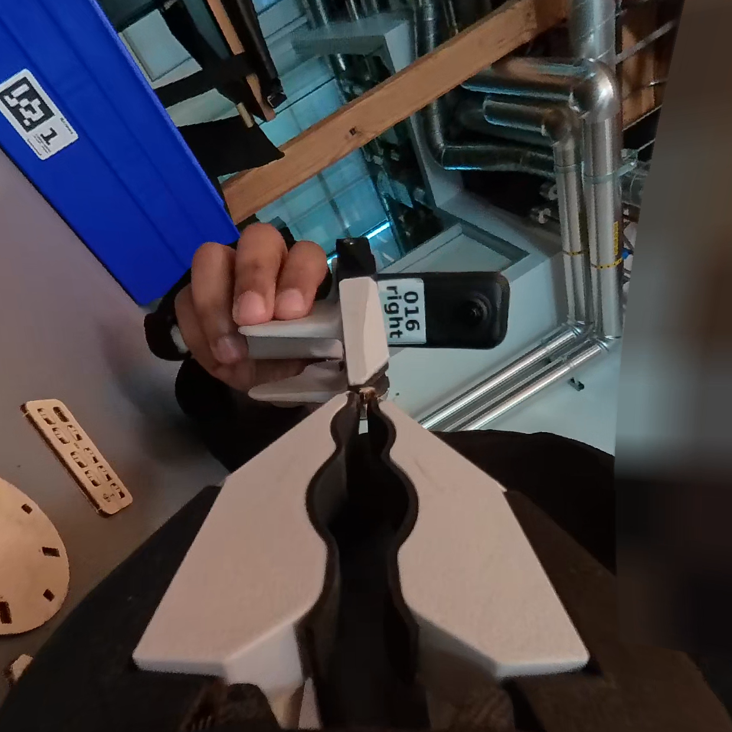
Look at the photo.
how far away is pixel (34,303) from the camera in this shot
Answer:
Approximately 9.8in.
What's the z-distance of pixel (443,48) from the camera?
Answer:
Approximately 110.8in.
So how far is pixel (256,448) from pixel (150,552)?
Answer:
Approximately 10.5in.
